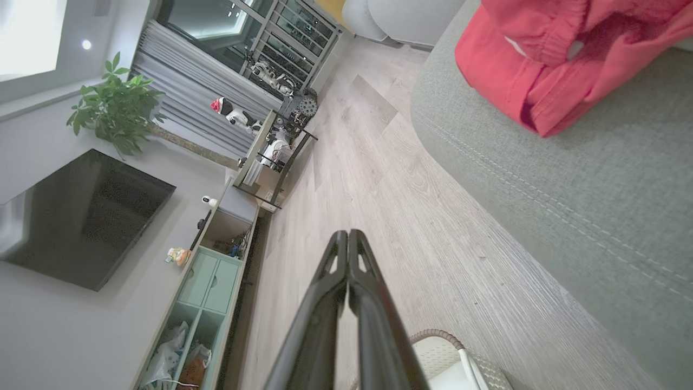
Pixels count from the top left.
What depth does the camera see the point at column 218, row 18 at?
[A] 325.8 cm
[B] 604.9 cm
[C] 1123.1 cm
[A] 325.8 cm
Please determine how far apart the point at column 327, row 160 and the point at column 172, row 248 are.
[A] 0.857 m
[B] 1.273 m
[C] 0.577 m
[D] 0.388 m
[B] 1.273 m
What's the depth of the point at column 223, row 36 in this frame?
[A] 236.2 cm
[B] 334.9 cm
[B] 334.9 cm
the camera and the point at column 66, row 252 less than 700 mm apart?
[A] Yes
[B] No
[B] No
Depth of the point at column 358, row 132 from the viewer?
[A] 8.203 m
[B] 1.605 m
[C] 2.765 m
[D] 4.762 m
[B] 1.605 m
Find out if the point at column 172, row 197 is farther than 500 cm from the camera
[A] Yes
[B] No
[B] No
